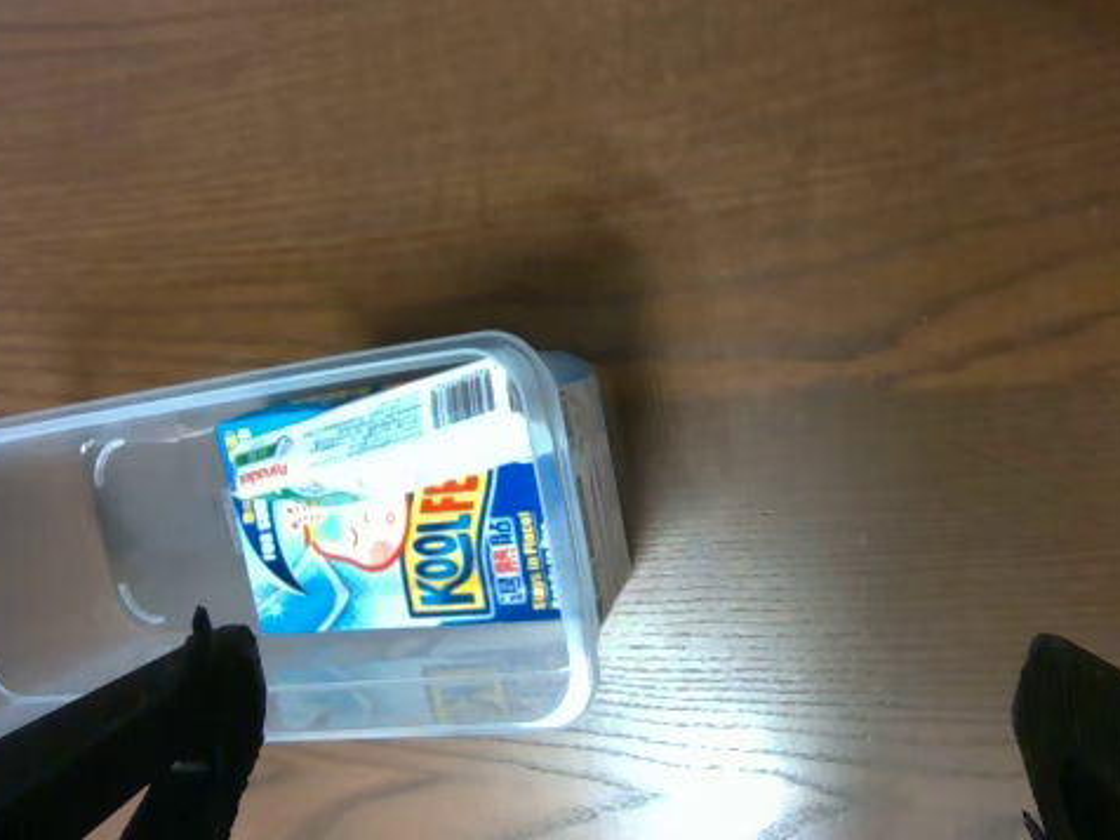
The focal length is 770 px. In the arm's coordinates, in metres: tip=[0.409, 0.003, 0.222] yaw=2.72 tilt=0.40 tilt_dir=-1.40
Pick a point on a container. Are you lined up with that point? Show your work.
Container: pixel (67, 547)
Going straight down, the gripper lands at: (767, 443)
Offset right in the picture: about -0.363 m
Offset up in the picture: about -0.068 m
Picture right, in the arm's axes = (cos(yaw), sin(yaw)) = (cos(2.72), sin(2.72)) = (-0.912, 0.409)
Picture up, in the arm's axes = (-sin(yaw), cos(yaw)) = (-0.409, -0.912)
Move = offset right * picture right + offset up * picture up = -0.363 * (-0.912, 0.409) + (-0.068) * (-0.409, -0.912) = (0.359, -0.086) m
Goal = tip + move = (0.409, 0.003) + (0.359, -0.086) = (0.768, -0.083) m
Length of the move = sqrt(0.359^2 + (-0.086)^2) = 0.369 m
Lined up (within 0.02 m)? 0.369 >= 0.02, so no
